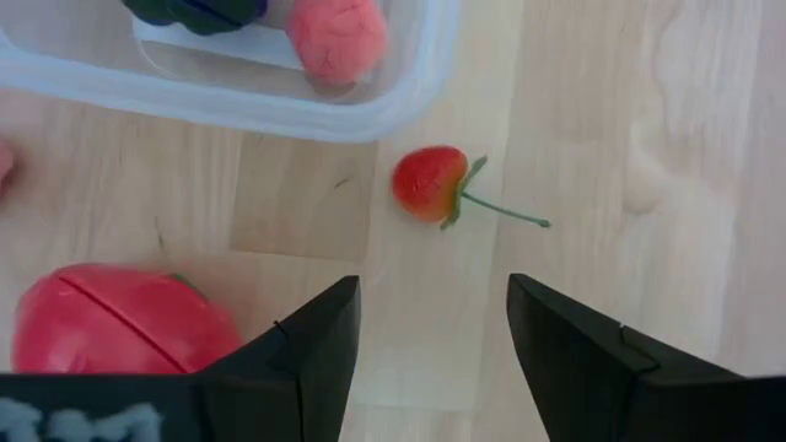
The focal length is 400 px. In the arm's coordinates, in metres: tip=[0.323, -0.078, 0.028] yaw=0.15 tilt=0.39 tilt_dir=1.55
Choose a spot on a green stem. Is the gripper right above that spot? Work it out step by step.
Green stem: pixel (504, 210)
Where the gripper would land: (414, 276)
Error right in the picture ≈ 0.033 m
Error up in the picture ≈ 0.024 m
Picture right, in the arm's axes = (cos(yaw), sin(yaw)) = (cos(0.15), sin(0.15)) = (0.989, 0.149)
Picture up, in the arm's axes = (-sin(yaw), cos(yaw)) = (-0.149, 0.989)
Move = error right * picture right + error up * picture up = 0.033 * (0.989, 0.149) + 0.024 * (-0.149, 0.989) = (0.029, 0.029) m
Target = tip + move = (0.323, -0.078) + (0.029, 0.029) = (0.352, -0.049) m
Length of the move = sqrt(0.029^2 + 0.029^2) = 0.041 m
Lined up (within 0.02 m)? 0.041 >= 0.02, so no
